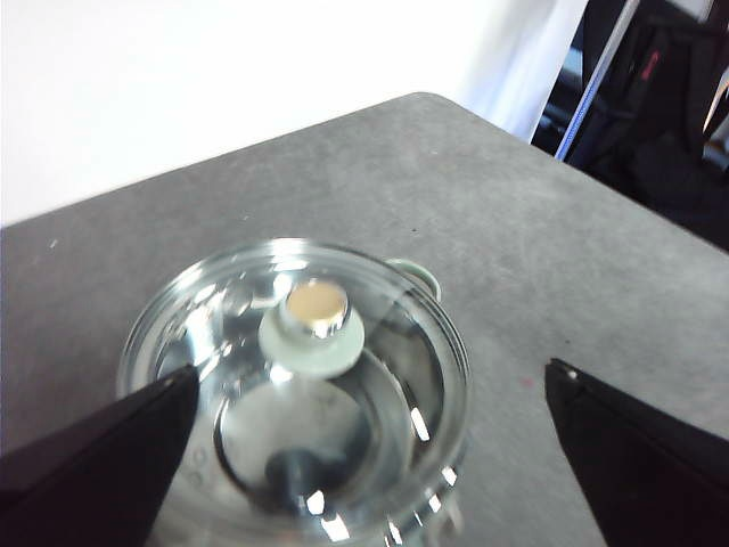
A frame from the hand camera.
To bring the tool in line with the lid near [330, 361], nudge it left.
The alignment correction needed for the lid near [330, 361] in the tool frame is 3cm to the left and 10cm down.
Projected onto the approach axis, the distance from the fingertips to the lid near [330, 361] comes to 18cm.
